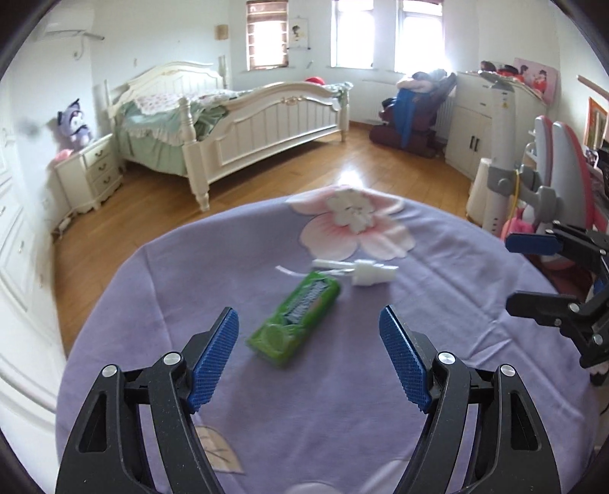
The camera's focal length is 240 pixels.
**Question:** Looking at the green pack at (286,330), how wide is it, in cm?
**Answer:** 2.9 cm

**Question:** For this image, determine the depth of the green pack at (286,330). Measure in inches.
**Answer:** 6.0 in

